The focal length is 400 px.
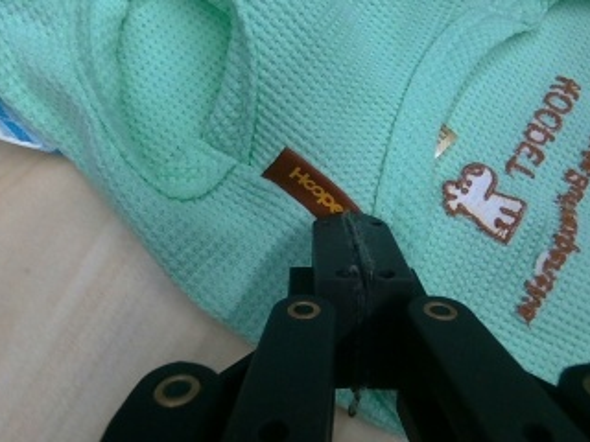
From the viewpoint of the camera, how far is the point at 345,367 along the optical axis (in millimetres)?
77

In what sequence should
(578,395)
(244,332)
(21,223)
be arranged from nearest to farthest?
1. (578,395)
2. (244,332)
3. (21,223)

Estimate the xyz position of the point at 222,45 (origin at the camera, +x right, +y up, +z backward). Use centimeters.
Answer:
(-1.8, 4.5, -10.2)

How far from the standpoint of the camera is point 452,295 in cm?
9.5

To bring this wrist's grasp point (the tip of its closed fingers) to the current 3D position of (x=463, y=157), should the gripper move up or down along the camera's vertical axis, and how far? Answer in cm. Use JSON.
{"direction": "up", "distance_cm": 2.5}

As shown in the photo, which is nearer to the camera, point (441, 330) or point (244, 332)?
point (441, 330)

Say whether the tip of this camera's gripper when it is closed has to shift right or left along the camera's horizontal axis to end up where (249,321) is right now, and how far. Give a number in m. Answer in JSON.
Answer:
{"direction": "left", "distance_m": 0.024}

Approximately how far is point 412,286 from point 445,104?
6.3cm

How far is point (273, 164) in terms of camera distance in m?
0.097

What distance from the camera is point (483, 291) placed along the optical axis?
0.095 meters

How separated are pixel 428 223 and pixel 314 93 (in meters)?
0.044

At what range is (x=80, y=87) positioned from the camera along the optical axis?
95 mm

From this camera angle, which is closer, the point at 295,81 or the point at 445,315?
the point at 445,315

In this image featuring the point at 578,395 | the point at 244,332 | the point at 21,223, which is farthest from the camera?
the point at 21,223

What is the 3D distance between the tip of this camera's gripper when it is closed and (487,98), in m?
0.062

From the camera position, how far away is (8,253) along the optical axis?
0.112 m

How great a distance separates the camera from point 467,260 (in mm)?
97

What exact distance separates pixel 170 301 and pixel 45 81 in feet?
0.200

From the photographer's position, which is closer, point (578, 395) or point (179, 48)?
point (578, 395)

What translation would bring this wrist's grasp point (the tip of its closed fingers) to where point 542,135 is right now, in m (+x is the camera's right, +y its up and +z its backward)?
(0.059, 0.033, -0.001)

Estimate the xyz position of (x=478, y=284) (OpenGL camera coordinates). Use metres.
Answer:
(0.045, -0.015, -0.095)

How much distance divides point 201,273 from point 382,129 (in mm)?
57

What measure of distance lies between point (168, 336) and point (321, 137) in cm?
6.6

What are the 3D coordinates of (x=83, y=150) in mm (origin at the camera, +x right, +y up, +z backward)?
(-49, 17, -95)

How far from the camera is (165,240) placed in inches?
3.59

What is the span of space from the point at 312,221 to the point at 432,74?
0.191 ft

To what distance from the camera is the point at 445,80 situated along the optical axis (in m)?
0.114
